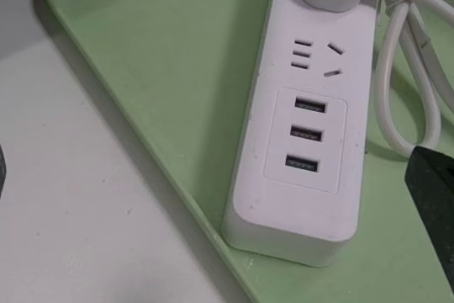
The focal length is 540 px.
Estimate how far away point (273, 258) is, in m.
0.224
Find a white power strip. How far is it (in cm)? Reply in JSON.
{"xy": [294, 198], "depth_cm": 20.3}
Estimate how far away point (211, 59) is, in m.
0.271
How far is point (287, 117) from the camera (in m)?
0.219
